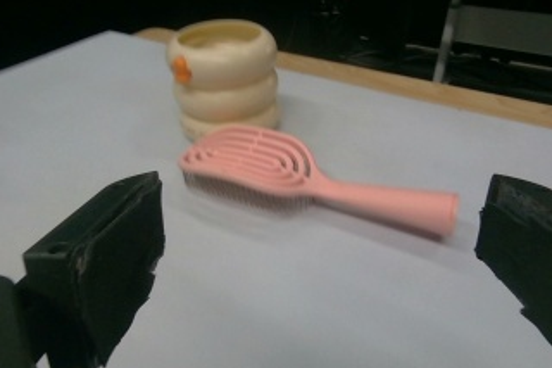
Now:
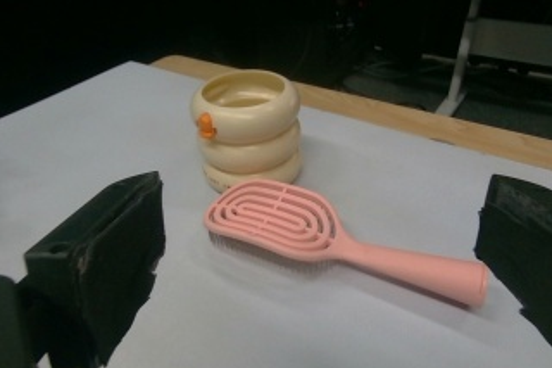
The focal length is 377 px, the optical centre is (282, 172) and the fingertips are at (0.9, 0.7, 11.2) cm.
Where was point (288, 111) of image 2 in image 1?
[264, 58]
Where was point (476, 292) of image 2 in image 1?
[447, 220]
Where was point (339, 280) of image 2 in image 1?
[314, 219]
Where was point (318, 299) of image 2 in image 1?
[292, 236]
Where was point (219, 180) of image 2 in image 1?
[196, 129]
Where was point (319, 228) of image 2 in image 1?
[294, 167]
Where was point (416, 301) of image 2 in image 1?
[389, 235]
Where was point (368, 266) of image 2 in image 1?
[342, 202]
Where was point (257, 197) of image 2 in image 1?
[233, 141]
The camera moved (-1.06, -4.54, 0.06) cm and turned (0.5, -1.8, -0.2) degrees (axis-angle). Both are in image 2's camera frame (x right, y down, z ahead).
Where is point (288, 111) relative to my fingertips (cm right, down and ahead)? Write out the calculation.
In image 1: (264, 58)
Lens distortion: small
Corrected for the turn = (264, 58) rotated by (-0.5, 1.8, 0.2) degrees = (276, 62)
Shift in y = 62 - 111 = -49 px
Pixels from centre = 62 - 172 = -110 px
Depth = (focal length * move down - pixels from centre * move ahead) / shift = (377 * (-4.54) - (-110) * 0.06) / (-49) = (-1711.58 - (-6.6)) / (-49) = -1704.98 / (-49) = 34.8 cm
Right of the camera = (x - centre x) * depth / focal length = (288 - 282) * 34.8 / 377 = 0.6 cm
Down from the camera = (y - centre y) * depth / focal length = (111 - 172) * 34.8 / 377 = -5.6 cm
Offset = (right, down, depth) - fingertips = (0.6, -5.6, 34.8) - (0.9, 0.7, 11.2) = (-0.3, -6.3, 23.6) cm
Between the fingers? no
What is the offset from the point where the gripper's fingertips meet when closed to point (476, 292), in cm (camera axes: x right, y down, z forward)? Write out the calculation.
In image 1: (447, 220)
Lens distortion: small
Corrected for the turn = (447, 220) rotated by (-0.5, 1.8, 0.2) degrees = (461, 225)
Shift in y = 225 - 292 = -67 px
Pixels from centre = 225 - 172 = 53 px
Depth = (focal length * move down - pixels from centre * move ahead) / shift = (377 * (-4.54) - 53 * 0.06) / (-67) = (-1711.58 - 3.18) / (-67) = -1714.76 / (-67) = 25.6 cm
Right of the camera: about 13.4 cm
Down from the camera: about 8.2 cm
Offset = (right, down, depth) - fingertips = (13.4, 8.2, 25.6) - (0.9, 0.7, 11.2) = (12.5, 7.5, 14.4) cm
Between the fingers? no
